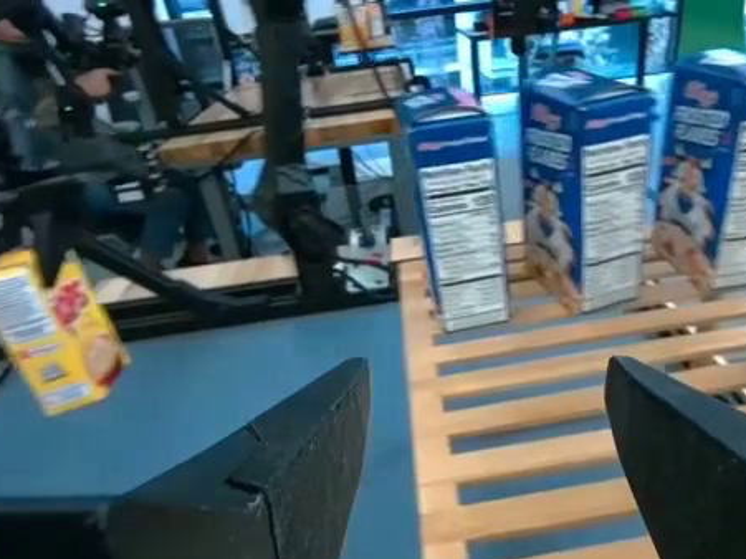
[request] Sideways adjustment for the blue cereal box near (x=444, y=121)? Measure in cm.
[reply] Estimate: 1.2 centimetres to the left.
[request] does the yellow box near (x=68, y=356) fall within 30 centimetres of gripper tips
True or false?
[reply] False
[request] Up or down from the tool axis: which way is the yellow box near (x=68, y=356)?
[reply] It's down in the gripper's frame.
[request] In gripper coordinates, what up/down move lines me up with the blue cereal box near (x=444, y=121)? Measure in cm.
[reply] The gripper should go 4.4 centimetres up.
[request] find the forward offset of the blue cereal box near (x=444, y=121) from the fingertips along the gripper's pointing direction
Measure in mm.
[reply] Something like 173 millimetres.
